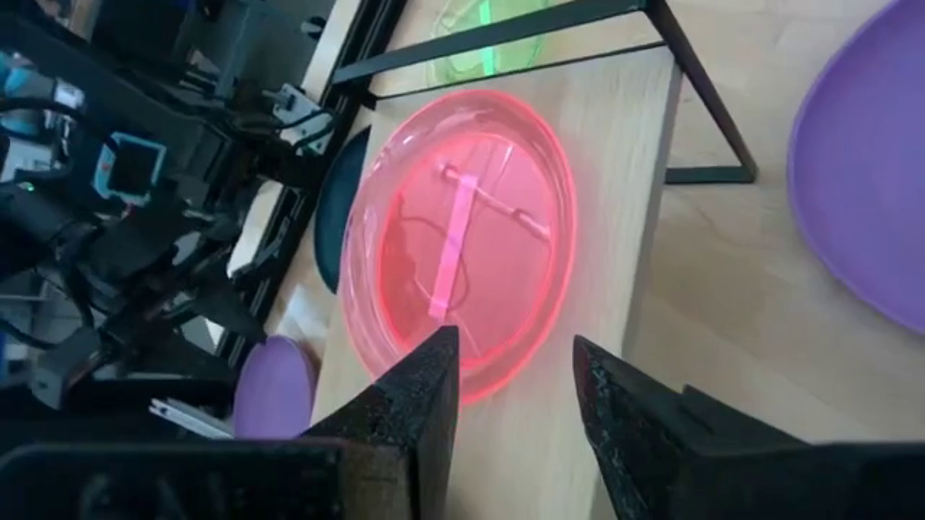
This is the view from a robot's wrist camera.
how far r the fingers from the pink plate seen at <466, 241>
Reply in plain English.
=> Straight-line range from the fingertips to the pink plate seen at <466, 241>: 132 mm.
